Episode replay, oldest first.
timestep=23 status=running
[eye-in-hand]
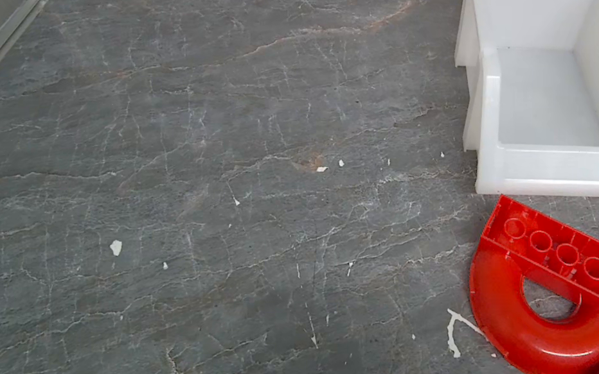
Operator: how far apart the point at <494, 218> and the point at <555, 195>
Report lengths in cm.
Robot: ~4.1 cm
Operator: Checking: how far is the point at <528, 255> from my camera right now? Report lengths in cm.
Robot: ~22.5 cm
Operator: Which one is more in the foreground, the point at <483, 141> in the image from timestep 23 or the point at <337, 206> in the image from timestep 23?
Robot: The point at <483, 141> in the image from timestep 23
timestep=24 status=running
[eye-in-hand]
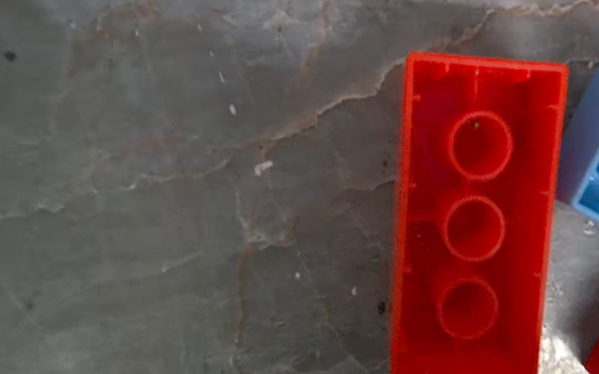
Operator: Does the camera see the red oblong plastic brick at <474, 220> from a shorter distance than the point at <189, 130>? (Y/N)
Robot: Y
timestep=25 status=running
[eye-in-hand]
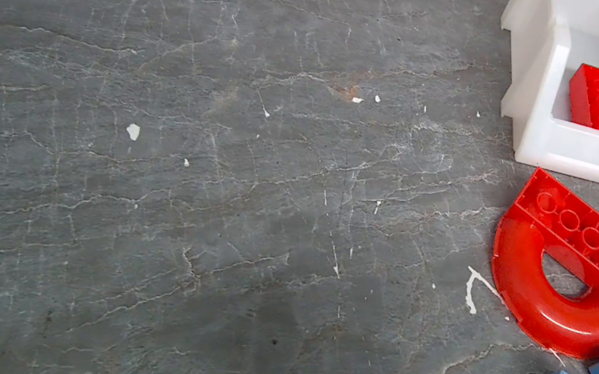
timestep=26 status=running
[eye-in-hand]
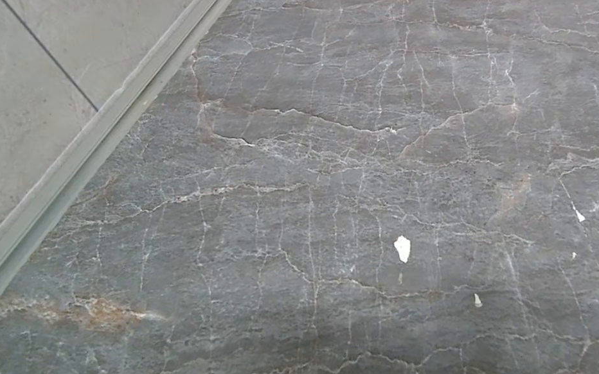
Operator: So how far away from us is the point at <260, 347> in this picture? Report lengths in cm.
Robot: ~16.1 cm
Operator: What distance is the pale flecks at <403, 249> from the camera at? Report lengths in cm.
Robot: ~16.5 cm
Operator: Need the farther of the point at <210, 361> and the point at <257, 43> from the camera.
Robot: The point at <257, 43>
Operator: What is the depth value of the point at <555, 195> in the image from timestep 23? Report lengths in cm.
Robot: ~23.6 cm
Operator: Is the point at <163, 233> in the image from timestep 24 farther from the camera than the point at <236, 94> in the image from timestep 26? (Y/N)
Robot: N
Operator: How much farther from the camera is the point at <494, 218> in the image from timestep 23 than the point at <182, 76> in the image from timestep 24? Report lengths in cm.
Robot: 13.0 cm
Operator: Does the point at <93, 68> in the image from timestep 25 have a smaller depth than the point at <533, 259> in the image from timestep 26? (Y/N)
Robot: N
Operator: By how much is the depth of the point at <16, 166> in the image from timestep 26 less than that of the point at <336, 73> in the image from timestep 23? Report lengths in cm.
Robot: 6.6 cm
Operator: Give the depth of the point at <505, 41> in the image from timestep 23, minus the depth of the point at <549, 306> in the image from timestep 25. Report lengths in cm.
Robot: 14.1 cm
